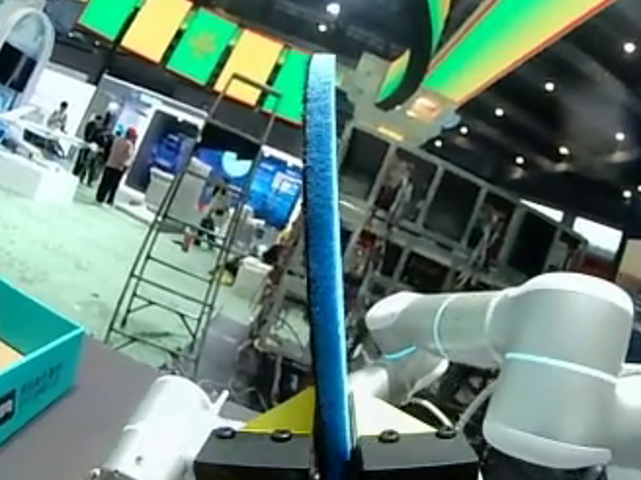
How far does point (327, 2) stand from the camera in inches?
231.50

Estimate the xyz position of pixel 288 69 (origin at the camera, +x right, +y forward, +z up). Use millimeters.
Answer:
(-572, 6467, 2832)

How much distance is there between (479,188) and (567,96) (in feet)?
14.87

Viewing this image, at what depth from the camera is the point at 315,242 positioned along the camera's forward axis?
0.300 feet

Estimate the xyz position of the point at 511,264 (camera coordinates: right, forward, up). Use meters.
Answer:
(1.203, 2.429, -0.156)

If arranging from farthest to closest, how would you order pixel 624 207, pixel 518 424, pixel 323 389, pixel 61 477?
pixel 624 207
pixel 61 477
pixel 518 424
pixel 323 389

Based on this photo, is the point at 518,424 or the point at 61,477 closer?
the point at 518,424

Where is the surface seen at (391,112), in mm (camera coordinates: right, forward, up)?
(1146, 6502, 2105)

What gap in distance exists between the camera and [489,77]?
5.39 metres

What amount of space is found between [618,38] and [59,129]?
815.0cm

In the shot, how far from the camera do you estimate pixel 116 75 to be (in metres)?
6.26

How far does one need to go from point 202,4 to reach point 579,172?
24.066 ft

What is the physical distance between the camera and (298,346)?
272.6 centimetres

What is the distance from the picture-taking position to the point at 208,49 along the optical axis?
250.47 inches

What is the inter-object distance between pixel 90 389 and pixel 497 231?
2304mm

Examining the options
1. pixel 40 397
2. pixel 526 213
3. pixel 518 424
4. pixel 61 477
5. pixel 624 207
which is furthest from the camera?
pixel 624 207

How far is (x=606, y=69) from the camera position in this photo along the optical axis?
172.75 inches

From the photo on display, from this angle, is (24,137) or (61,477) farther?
(24,137)

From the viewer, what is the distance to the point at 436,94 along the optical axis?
630.1cm

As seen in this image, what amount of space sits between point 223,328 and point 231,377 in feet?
3.21

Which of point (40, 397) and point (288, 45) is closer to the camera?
point (40, 397)

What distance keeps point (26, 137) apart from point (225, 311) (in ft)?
13.36

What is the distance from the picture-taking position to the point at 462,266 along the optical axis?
2.39 metres
